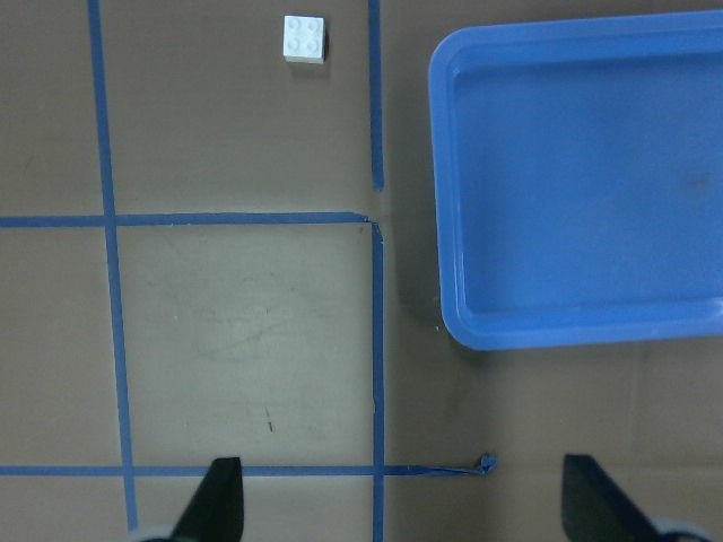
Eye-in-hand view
Suppose someone nudged the white block @ (302, 31) closer to the gripper. In the camera's view, would it shift left or right?
Right

Is the blue tray @ (578, 129) less or more of a hazard to an arm working on the left side of the view than to one on the right?
Less

